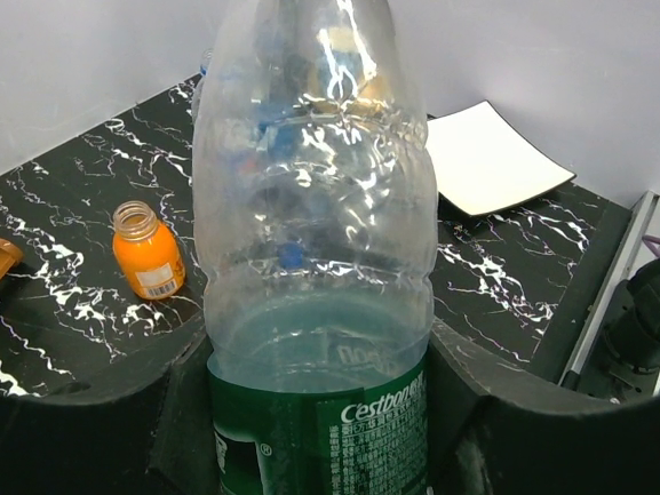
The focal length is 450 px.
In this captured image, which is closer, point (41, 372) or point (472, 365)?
point (472, 365)

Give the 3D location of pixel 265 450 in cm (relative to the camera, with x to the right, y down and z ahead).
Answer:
(-1.3, 4.3, 9.3)

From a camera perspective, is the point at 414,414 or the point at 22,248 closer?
the point at 414,414

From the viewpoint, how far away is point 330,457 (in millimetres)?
91

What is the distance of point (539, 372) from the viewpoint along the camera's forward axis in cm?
49.6

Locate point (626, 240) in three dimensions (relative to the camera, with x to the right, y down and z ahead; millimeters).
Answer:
(422, -10, 627)

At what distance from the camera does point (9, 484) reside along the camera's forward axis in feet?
0.144

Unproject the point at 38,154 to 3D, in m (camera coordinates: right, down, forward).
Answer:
(-0.429, -0.136, 0.651)

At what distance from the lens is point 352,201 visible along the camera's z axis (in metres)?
0.090

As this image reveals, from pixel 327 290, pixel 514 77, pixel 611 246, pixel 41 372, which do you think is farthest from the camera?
pixel 514 77

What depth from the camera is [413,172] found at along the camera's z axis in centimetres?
9.6

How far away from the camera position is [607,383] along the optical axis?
0.477 meters

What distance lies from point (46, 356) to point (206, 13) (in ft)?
1.985

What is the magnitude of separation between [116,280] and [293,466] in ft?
1.637

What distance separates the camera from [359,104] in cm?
9.2

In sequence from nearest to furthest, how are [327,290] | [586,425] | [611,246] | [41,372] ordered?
[586,425], [327,290], [41,372], [611,246]

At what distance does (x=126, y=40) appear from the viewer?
672 mm

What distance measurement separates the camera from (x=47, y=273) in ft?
1.721

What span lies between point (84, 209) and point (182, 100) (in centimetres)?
27.4

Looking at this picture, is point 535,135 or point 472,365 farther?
point 535,135

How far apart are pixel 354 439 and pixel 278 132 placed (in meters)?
0.065

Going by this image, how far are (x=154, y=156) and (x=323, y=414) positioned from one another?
25.84 inches
